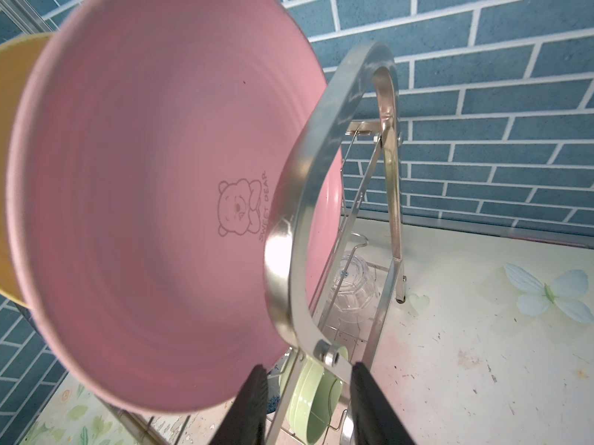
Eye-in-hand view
To line up with the pink plate located at (170,98), the gripper should sidestep left.
Taking the dish rack located at (299,319) as reference, the pink plate located at (170,98) appears on the left side in the photo.
In image terms, the vertical direction the dish rack located at (299,319) must move to reach the pink plate located at (170,98) is up.
